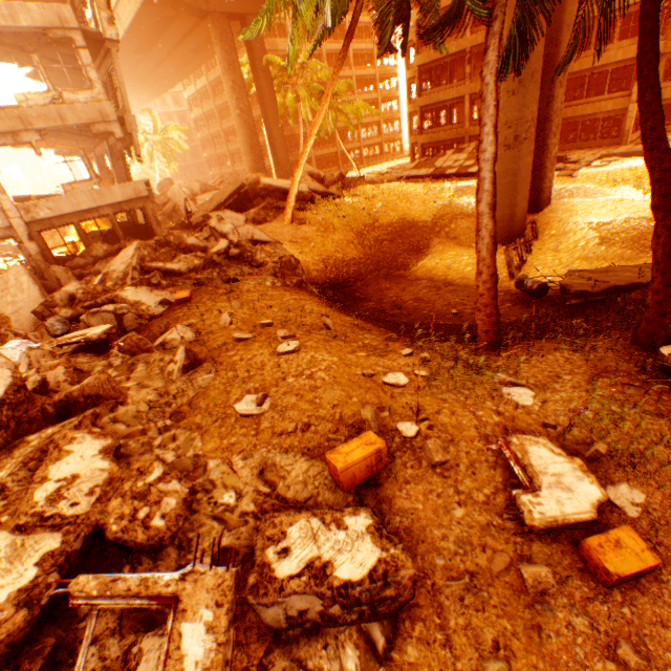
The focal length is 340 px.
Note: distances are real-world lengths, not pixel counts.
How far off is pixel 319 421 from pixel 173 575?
2683mm

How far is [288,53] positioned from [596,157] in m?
23.1

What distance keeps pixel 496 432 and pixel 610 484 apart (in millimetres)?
1300

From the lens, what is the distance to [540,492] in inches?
149

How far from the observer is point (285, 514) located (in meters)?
3.83

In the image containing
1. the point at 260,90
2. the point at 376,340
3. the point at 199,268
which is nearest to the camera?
the point at 376,340

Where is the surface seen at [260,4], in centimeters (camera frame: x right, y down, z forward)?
(-620, -2736, 2775)

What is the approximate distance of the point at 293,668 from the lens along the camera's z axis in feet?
9.83

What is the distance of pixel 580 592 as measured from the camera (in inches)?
126

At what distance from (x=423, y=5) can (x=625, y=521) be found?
14.5m

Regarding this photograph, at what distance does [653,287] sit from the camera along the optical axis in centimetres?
626

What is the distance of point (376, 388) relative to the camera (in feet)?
18.8

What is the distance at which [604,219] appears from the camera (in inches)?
586

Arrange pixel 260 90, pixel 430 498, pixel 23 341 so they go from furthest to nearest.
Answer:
pixel 260 90, pixel 23 341, pixel 430 498

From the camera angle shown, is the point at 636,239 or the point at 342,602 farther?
the point at 636,239

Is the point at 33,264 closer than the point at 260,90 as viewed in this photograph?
Yes

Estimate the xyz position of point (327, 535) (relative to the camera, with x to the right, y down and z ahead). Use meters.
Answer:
(-0.08, 2.08, 3.49)

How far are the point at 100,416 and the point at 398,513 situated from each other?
4837 mm

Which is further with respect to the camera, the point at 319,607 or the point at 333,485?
the point at 333,485

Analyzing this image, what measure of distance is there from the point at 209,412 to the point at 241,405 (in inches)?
24.5

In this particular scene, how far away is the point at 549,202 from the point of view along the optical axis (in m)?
18.4

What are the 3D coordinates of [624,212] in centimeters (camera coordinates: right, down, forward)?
(1258, -537, 1462)

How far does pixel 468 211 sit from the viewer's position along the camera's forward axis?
64.0 ft
